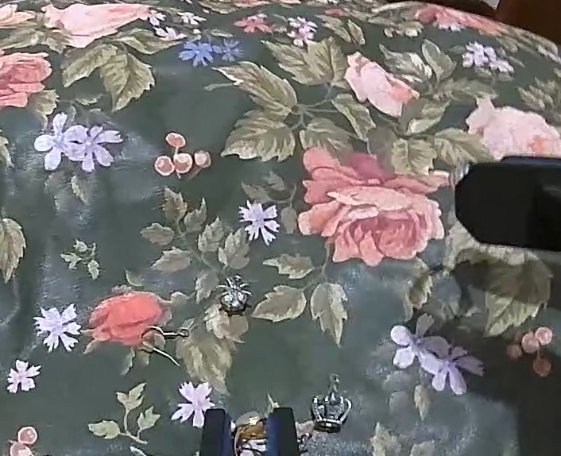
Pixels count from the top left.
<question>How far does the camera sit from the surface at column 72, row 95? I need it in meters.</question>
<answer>0.162</answer>
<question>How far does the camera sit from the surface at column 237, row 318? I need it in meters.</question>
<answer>0.145</answer>
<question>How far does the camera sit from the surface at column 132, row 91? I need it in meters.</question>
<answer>0.171</answer>
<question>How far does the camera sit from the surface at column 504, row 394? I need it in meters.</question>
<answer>0.125</answer>
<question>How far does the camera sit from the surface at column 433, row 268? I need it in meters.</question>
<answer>0.156</answer>
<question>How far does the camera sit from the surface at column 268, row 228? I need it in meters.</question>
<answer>0.166</answer>
